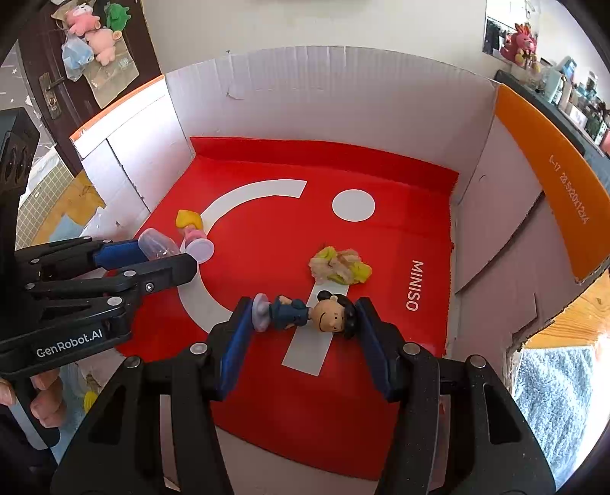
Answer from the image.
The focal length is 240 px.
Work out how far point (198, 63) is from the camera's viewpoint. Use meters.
0.145 m
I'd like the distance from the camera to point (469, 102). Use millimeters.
102 mm
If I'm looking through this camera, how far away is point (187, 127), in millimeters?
205 mm
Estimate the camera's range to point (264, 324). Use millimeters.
116 mm
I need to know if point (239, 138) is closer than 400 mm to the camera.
yes
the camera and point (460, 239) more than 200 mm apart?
no
